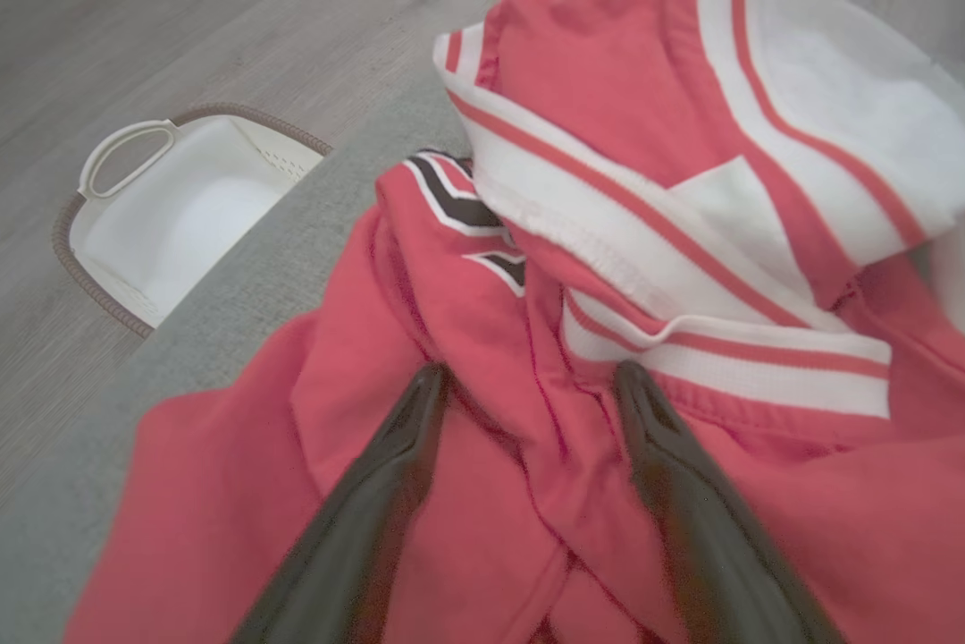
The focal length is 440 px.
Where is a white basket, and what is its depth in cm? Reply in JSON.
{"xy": [173, 215], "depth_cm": 46.7}
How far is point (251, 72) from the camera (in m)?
0.73
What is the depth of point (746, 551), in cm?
6.2
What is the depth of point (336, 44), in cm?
76.9
